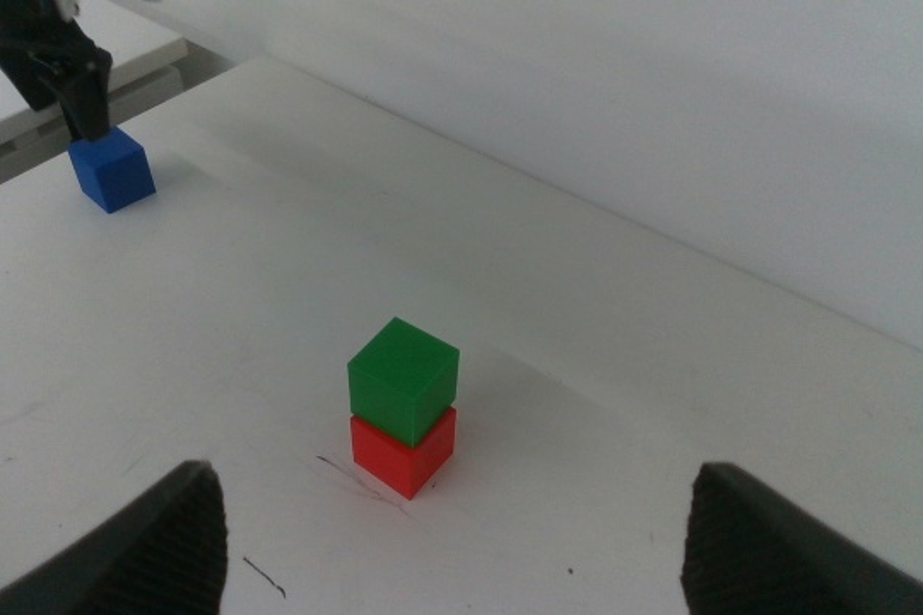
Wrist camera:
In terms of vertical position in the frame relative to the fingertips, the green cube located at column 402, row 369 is further up.
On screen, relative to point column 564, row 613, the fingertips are higher.
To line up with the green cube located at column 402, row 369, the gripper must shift left.
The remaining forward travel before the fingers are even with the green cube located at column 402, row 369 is 31 centimeters.
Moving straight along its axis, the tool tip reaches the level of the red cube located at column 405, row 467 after 32 centimeters.
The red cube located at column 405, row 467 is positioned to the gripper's left.
